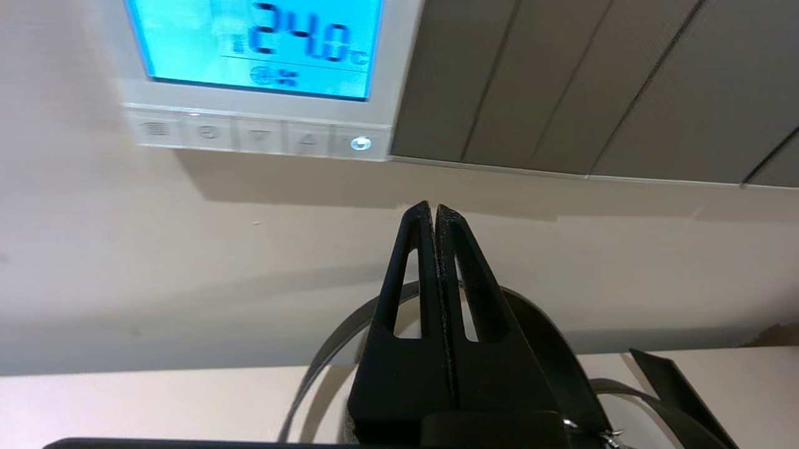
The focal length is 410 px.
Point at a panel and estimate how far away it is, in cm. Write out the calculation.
Location: (399, 63)
Edges: (116, 80), (404, 80)
Apparent size = 404 − 116 = 288 px
Actual size ≈ 8.4 cm
Depth = focal length × actual size / apparent size = 410 × 8.4 / 288 = 12.0 cm
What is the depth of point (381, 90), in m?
0.129
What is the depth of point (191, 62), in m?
0.115
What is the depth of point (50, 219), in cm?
17.9
